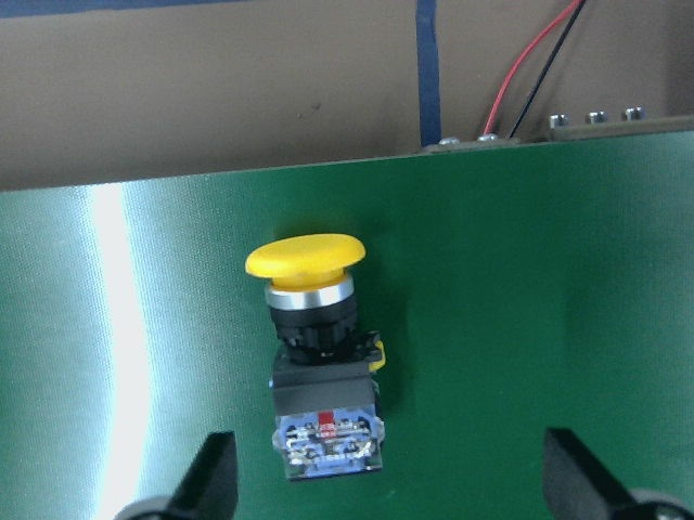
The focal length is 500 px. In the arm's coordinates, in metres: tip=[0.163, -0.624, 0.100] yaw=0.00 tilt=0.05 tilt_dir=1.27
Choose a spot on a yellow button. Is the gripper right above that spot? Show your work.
Yellow button: pixel (316, 356)
Spot straight below the gripper: (384, 433)
Gap right in the image ≈ -0.022 m
Gap up in the image ≈ 0.026 m
Image right, in the arm's axes = (cos(yaw), sin(yaw)) = (cos(0.00), sin(0.00)) = (1.000, 0.000)
Image up, in the arm's axes = (-sin(yaw), cos(yaw)) = (0.000, 1.000)
Move = gap right × image right + gap up × image up = -0.022 × (1.000, 0.000) + 0.026 × (0.000, 1.000) = (-0.022, 0.026) m
Goal = tip + move = (0.163, -0.624) + (-0.022, 0.026) = (0.141, -0.598) m
Length of the move = √((-0.022)² + 0.026²) = 0.034 m
Lined up (within 0.02 m)? 0.034 ≥ 0.02, so no
